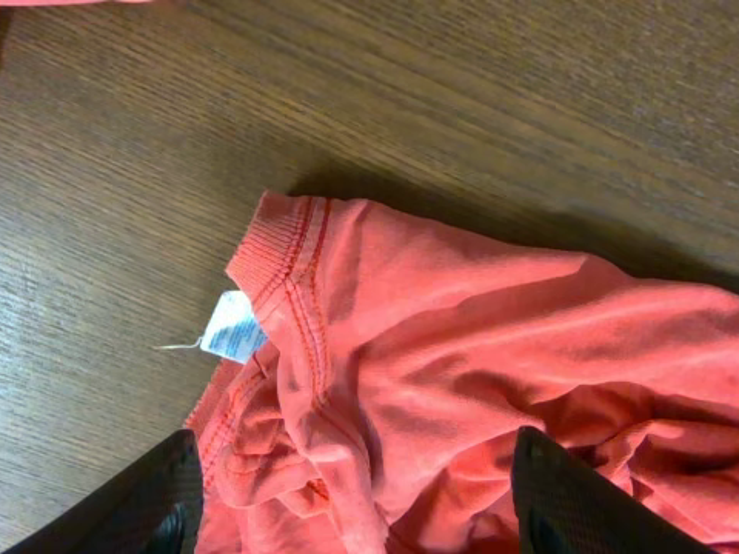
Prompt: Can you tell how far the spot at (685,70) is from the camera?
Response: I'd say 17.9 centimetres.

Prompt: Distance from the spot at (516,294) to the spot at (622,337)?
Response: That's roughly 4.6 centimetres.

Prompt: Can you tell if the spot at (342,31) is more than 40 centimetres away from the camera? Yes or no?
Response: No.

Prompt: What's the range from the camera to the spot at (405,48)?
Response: About 17.4 centimetres.

